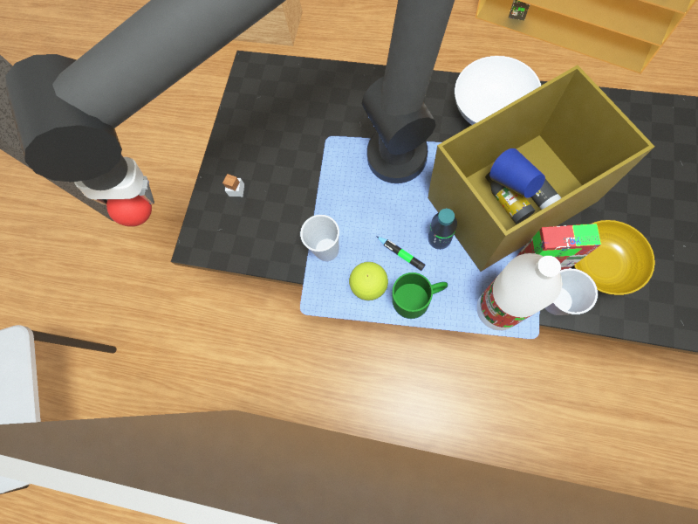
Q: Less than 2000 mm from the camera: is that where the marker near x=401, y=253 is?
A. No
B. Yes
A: B. Yes
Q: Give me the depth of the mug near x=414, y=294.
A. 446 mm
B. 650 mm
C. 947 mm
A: C. 947 mm
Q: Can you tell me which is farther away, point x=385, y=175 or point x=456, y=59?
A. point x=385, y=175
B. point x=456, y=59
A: B. point x=456, y=59
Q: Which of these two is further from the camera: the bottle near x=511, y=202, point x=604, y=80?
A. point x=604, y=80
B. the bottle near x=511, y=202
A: A. point x=604, y=80
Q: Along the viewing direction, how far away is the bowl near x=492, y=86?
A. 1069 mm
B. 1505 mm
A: A. 1069 mm
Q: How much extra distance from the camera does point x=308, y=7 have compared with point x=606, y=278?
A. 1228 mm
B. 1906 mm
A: A. 1228 mm
